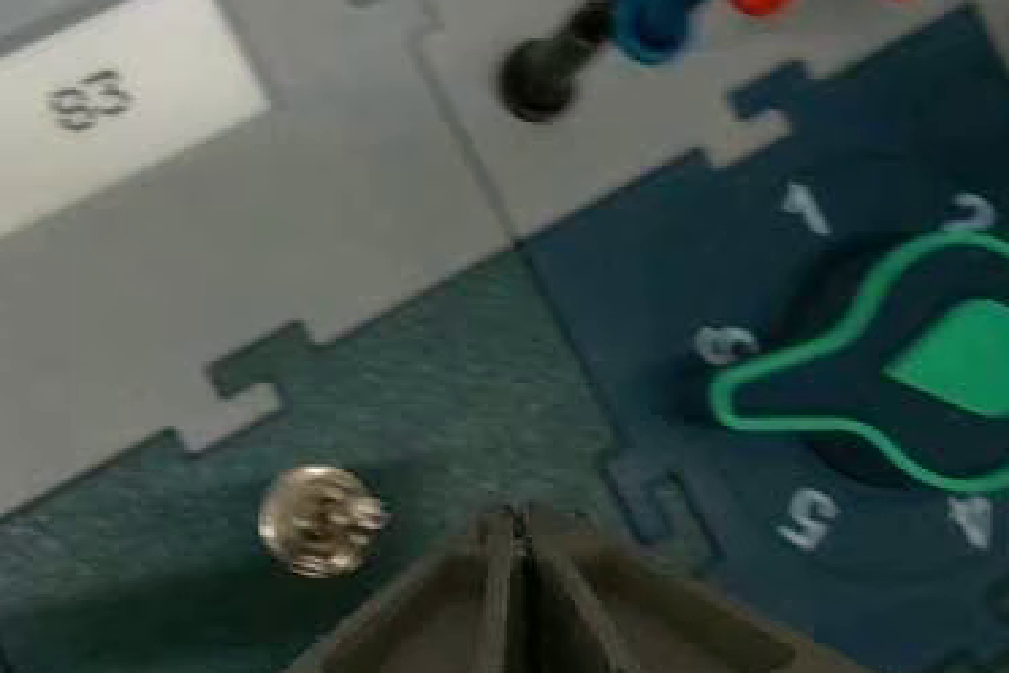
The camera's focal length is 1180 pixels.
(1) Would denying that the top switch is to the left of the green knob be a mistake?
A) yes
B) no
Solution: A) yes
(2) Cutting away the image from the bottom up, is the top switch gone before the green knob?
A) no
B) yes
Solution: B) yes
(3) To move the green knob onto the spot of the top switch by the shortest path, which way does it go in the image, right or left?
A) left
B) right
Solution: A) left
